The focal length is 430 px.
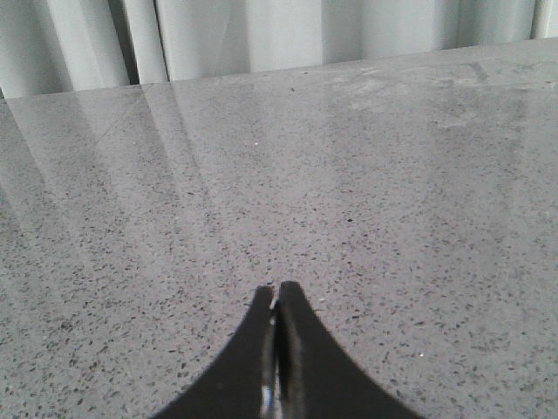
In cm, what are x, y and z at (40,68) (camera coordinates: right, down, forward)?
(-36.9, -20.1, 65.7)

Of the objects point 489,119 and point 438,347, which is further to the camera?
point 489,119

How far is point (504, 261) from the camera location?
230 mm

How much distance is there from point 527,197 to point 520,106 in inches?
6.61

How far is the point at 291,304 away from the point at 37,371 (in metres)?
0.167

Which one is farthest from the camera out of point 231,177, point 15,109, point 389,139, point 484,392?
point 15,109

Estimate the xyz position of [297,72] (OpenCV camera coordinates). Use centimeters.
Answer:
(2.2, -18.7, 62.4)

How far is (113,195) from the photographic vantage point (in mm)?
354

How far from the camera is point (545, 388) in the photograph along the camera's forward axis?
16.7cm

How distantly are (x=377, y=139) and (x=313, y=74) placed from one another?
0.250m

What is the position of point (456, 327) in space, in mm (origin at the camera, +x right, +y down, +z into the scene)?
(79, 58, 196)

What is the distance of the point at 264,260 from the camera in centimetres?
25.4

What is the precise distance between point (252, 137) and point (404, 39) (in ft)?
1.077

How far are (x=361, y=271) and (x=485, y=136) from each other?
0.201 meters

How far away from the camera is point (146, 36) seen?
0.602m

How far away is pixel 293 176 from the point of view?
0.342 metres

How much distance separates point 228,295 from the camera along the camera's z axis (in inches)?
9.13

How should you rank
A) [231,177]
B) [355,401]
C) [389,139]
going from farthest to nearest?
[389,139] > [231,177] > [355,401]

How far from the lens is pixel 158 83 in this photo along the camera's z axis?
660 millimetres

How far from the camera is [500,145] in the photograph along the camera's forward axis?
0.344m

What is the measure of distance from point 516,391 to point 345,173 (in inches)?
7.84

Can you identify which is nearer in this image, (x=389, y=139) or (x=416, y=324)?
(x=416, y=324)

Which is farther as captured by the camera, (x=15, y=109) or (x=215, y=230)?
(x=15, y=109)
